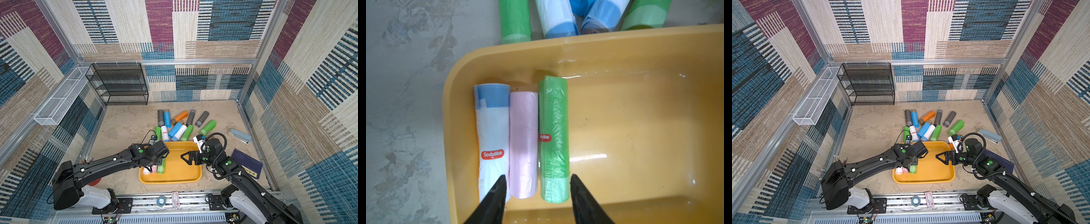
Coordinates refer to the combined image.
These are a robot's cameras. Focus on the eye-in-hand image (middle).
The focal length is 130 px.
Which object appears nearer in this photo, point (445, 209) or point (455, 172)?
point (455, 172)

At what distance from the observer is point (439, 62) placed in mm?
205

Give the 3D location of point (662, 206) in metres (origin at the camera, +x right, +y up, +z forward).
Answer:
(0.192, -0.142, 0.194)

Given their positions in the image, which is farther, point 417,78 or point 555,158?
point 417,78

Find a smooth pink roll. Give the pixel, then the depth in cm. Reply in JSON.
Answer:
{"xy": [523, 145], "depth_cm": 16.4}

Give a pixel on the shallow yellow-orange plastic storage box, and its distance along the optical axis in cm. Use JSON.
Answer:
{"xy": [449, 136], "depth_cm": 13.0}

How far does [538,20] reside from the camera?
0.666ft

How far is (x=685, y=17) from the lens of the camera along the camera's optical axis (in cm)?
20.0

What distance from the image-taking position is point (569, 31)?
0.162m

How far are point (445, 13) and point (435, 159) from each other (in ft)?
0.736

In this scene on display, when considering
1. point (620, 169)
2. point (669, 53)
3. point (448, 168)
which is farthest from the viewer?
point (620, 169)

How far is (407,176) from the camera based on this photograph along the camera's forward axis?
0.672 feet

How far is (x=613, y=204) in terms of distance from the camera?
200 mm

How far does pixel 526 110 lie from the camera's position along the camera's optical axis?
0.164m

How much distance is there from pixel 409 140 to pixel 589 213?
27.8 cm

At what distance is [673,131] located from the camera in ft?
0.654

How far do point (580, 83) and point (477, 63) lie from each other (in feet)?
0.481

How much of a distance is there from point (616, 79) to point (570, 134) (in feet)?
0.363

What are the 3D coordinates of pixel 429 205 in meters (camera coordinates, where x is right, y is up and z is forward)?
(-0.178, -0.149, 0.203)
